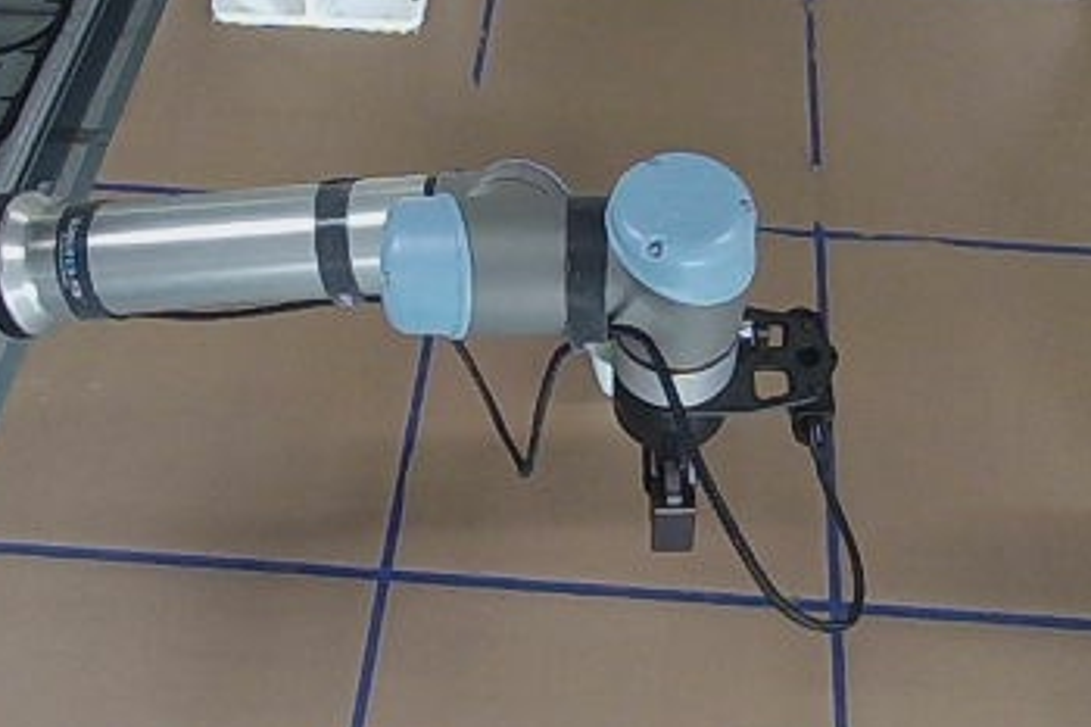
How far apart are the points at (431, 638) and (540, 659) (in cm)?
9.6
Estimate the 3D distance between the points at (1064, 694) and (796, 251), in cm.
48.9
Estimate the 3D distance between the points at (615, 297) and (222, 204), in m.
0.287
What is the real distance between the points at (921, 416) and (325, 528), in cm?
57.1
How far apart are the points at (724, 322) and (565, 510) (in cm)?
49.8
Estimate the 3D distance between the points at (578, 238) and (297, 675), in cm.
58.5
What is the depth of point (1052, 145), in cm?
130.6
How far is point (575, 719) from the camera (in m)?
0.952
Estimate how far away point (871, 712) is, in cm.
95.5
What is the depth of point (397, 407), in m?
1.117
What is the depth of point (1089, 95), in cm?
135.2
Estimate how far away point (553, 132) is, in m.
1.315
